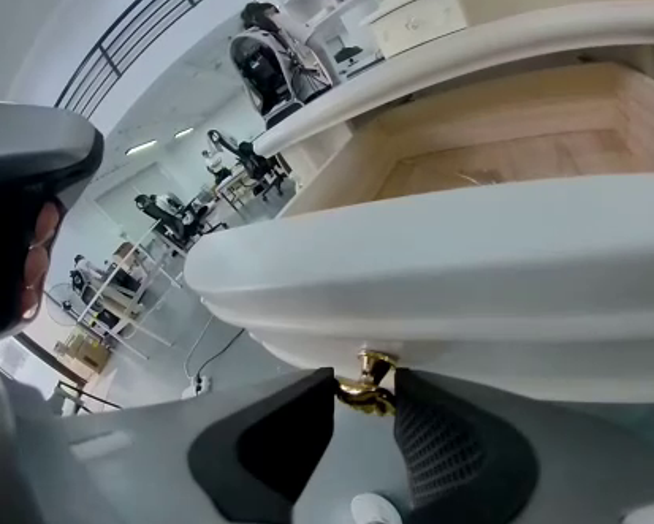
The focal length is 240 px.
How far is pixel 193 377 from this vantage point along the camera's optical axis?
1.390 metres

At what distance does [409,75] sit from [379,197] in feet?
0.491

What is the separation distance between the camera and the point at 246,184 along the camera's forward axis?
393.2 cm

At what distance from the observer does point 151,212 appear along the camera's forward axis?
2782mm

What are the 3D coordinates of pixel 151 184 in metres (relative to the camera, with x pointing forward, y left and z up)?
(4.635, 3.947, 1.653)

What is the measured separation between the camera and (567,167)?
0.146 m

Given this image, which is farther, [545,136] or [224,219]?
[224,219]

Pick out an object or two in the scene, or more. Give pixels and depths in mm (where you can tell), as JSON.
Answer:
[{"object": "white drawer", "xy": [523, 292]}, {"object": "gold knob", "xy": [365, 390], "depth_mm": 105}]

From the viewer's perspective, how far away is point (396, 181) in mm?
295

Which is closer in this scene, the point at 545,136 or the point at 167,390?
the point at 545,136

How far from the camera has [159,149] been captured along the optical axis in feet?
14.947

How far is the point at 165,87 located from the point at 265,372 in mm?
4545

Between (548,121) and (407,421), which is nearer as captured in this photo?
(407,421)

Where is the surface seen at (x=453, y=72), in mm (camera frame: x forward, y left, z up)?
(140, -97, 153)

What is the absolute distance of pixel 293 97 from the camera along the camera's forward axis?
3.624 feet

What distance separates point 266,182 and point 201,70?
240.9 cm

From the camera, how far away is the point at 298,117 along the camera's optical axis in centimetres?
26.9

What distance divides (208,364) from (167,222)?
2.278 metres
